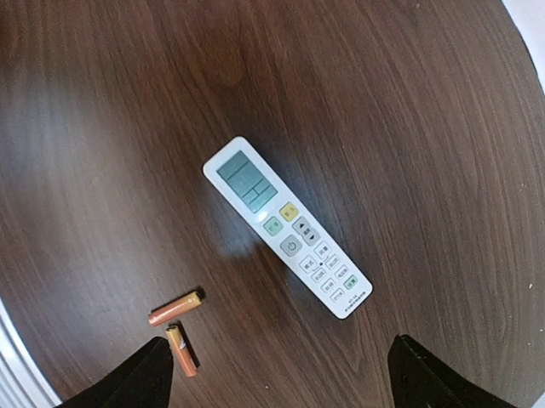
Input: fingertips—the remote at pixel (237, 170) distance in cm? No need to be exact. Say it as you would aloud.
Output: Twelve centimetres
